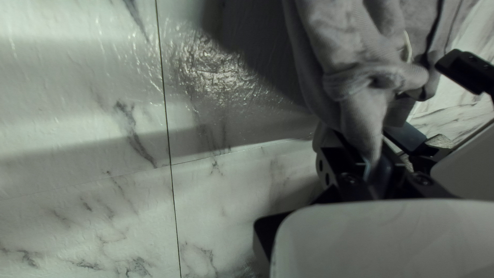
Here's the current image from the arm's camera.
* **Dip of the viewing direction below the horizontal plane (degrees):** 43
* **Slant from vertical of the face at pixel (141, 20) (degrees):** 90
